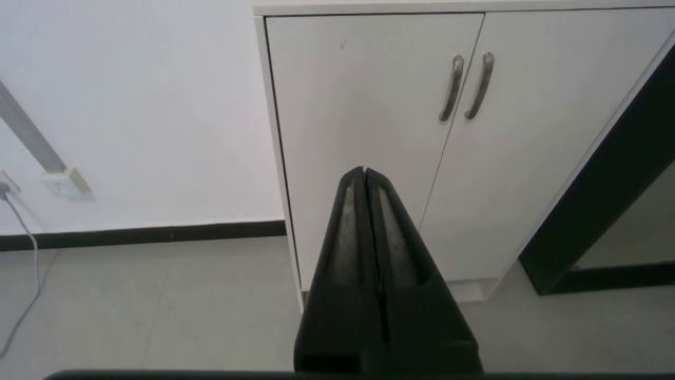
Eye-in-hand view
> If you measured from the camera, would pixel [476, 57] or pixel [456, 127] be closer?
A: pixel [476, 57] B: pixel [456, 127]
A
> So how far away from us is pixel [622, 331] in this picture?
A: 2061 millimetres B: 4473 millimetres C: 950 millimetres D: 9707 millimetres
C
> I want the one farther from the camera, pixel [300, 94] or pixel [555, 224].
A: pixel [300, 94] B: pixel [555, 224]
B
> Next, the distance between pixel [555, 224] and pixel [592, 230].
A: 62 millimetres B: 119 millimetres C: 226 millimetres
B
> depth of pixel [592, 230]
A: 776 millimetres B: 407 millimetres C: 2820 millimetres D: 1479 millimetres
A
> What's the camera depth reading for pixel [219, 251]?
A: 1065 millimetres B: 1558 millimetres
A
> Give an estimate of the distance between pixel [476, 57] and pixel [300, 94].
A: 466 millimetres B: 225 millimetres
B
